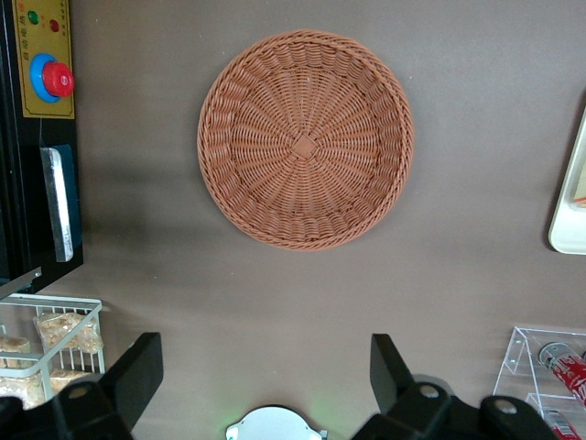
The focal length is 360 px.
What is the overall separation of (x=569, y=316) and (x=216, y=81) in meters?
0.681

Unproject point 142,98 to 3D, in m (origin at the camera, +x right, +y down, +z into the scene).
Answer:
(-0.226, -0.186, 0.521)

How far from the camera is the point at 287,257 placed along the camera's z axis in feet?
1.934

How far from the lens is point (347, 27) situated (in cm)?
48.3

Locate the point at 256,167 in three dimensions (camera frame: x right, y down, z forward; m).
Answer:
(-0.058, -0.086, 0.534)

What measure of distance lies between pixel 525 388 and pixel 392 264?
1.172 ft

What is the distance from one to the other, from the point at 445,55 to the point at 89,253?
63.5cm

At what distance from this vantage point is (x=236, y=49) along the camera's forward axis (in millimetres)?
496

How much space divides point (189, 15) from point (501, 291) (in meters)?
0.643

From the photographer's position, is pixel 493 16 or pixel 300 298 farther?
pixel 300 298

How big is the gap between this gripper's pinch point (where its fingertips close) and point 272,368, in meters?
0.540

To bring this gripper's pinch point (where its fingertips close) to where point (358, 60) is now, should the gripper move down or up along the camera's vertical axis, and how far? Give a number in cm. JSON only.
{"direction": "up", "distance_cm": 26.1}

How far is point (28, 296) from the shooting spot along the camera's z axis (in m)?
0.620

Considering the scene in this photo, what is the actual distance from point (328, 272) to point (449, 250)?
19.9 centimetres

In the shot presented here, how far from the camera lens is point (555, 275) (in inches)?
22.90

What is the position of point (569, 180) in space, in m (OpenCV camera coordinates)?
(0.408, -0.067, 0.526)

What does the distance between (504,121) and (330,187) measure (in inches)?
10.56

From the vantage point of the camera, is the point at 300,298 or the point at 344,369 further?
the point at 344,369

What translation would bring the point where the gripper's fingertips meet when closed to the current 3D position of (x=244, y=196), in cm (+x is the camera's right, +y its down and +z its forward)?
(-6.5, -9.5, 37.6)

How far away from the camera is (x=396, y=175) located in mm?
489

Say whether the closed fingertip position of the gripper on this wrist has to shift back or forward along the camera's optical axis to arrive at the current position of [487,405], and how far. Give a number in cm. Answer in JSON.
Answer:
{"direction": "back", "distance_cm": 6.7}

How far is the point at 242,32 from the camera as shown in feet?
1.605

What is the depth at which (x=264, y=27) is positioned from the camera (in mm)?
486

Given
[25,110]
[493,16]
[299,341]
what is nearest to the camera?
[25,110]

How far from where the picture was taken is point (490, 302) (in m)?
0.601

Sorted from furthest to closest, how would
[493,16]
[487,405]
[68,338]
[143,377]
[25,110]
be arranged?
1. [68,338]
2. [493,16]
3. [25,110]
4. [143,377]
5. [487,405]

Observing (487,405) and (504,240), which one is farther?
(504,240)
